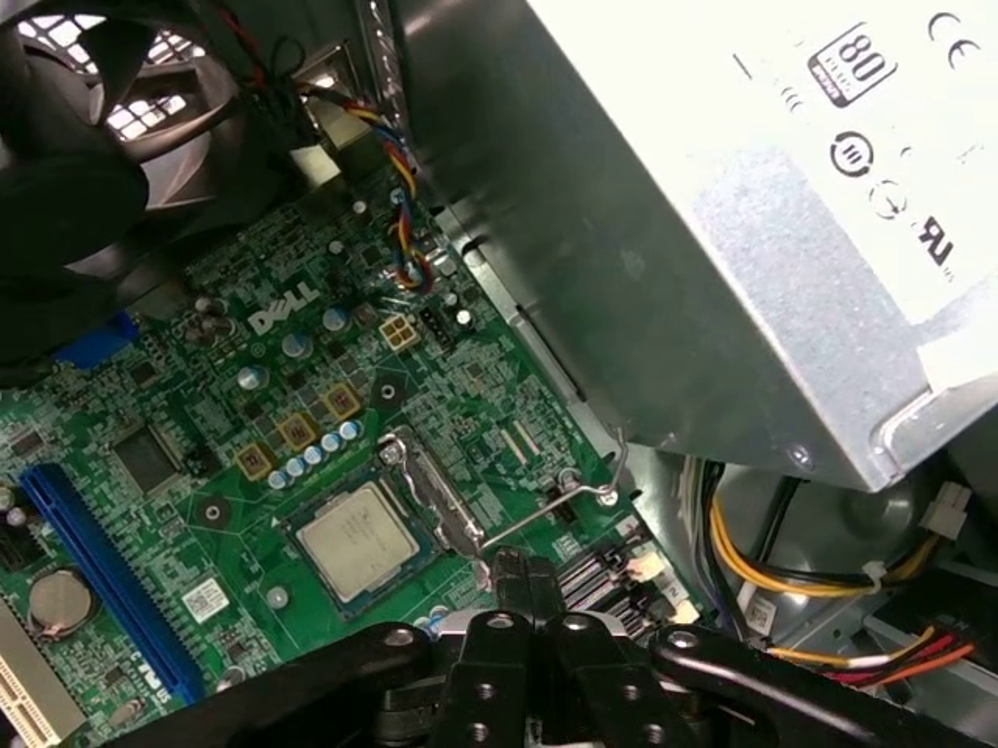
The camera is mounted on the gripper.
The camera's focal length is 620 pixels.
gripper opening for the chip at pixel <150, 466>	1.6 centimetres
